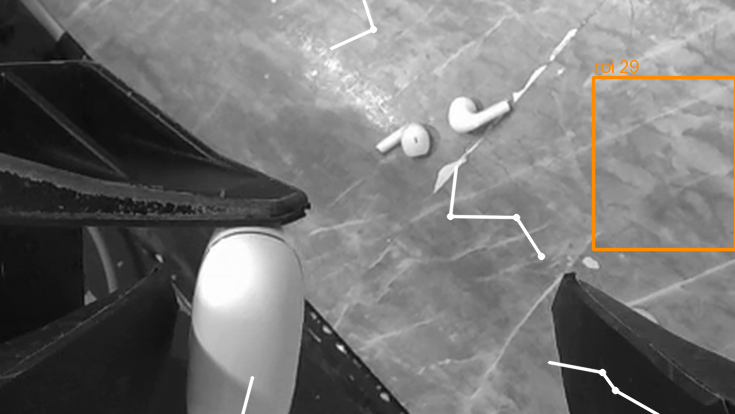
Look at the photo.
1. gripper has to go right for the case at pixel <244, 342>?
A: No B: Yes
A: No
